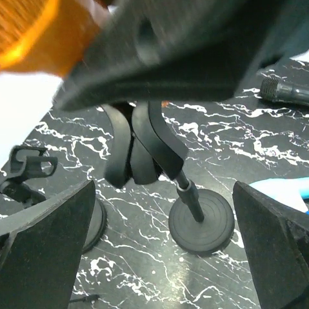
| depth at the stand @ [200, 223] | 41.2 cm |
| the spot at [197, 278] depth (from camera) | 38.6 cm |
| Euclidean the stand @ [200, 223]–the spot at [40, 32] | 39.6 cm |
